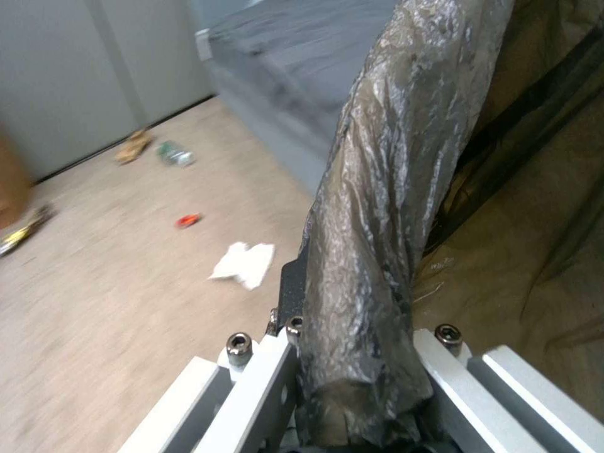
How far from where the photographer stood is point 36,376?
0.590 m

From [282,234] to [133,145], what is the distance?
0.902m

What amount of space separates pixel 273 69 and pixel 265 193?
1.014 feet

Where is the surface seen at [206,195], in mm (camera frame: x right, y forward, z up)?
(-277, 909, 80)

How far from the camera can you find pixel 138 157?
122.0cm

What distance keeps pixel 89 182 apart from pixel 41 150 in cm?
33.3

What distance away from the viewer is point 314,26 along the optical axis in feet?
2.322

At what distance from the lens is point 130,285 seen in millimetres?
712

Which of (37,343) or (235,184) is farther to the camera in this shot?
(235,184)

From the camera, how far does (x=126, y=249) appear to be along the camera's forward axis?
81.1 cm

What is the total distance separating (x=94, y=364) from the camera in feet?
1.914

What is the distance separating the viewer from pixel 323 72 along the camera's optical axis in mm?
490

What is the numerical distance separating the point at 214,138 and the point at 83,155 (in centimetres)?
67.8

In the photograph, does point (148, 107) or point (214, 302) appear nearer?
point (214, 302)

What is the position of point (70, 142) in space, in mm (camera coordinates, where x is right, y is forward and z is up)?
(-1004, 1331, 295)

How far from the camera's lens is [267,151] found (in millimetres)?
1017

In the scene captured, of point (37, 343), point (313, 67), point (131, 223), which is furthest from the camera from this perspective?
point (131, 223)

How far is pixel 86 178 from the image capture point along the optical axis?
1.188 meters

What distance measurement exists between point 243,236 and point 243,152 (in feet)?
1.223

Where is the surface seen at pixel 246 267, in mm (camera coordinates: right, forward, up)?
(-119, 678, -58)

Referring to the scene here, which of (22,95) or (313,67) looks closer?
(313,67)

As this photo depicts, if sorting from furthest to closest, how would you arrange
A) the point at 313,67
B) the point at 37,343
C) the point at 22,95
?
the point at 22,95 → the point at 37,343 → the point at 313,67

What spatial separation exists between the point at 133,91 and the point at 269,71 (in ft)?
3.479
